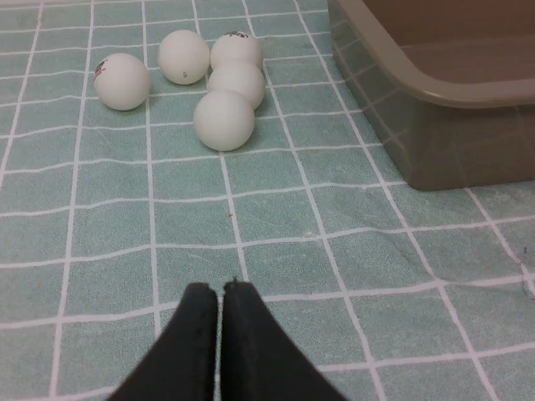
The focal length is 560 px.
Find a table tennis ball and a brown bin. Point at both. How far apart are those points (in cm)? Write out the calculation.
Table tennis ball: at (183, 53), depth ≈ 40.7 cm
Brown bin: at (467, 28), depth ≈ 46.7 cm
Gap across the image ≈ 23.4 cm
Depth gap = 46.7 − 40.7 = 6.0 cm
Distance = √(gap across the image² + depth gap²) = √(23.4² + 6.0²) = 24.2 cm
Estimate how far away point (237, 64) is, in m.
0.387
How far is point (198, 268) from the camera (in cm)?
29.6
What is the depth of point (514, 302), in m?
0.278
